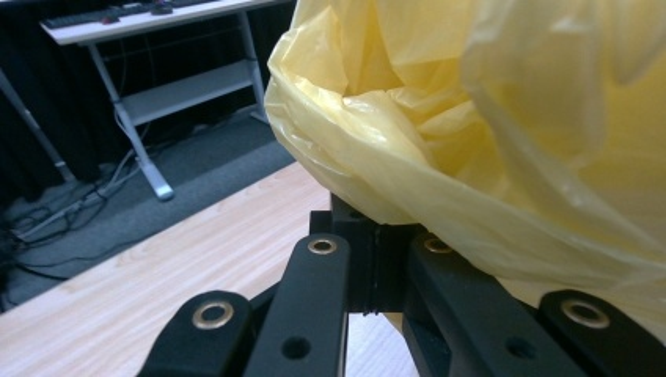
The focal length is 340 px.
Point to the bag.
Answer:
(486,134)

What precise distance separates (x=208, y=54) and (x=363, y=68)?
6.622 ft

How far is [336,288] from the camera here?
0.063 metres

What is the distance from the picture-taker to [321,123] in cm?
8.6

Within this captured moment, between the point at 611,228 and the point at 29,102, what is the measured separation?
2.091 meters

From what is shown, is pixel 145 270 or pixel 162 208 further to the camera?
pixel 162 208

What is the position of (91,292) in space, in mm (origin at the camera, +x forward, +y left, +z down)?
(334, 238, 103)

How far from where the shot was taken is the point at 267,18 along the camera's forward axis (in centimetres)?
191.7

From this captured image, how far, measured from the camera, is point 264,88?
2.104 m

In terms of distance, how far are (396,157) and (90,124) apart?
212.2 cm

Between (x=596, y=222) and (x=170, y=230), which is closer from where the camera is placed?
(x=596, y=222)

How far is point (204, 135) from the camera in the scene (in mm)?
2118

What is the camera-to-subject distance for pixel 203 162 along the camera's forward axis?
185.0 cm

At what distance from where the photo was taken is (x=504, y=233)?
0.069 m

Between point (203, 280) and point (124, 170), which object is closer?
point (203, 280)

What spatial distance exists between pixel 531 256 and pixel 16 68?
2.041 m

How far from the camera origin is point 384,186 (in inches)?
3.14

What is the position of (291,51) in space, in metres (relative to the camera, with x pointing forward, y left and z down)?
(0.099, 0.012, -0.040)
